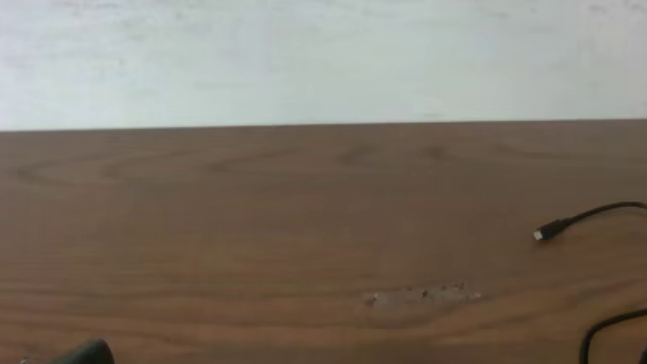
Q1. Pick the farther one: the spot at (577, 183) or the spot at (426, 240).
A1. The spot at (577, 183)

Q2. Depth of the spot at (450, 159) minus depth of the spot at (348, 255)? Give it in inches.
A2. 5.1 in

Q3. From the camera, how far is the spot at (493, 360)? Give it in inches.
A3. 11.7 in

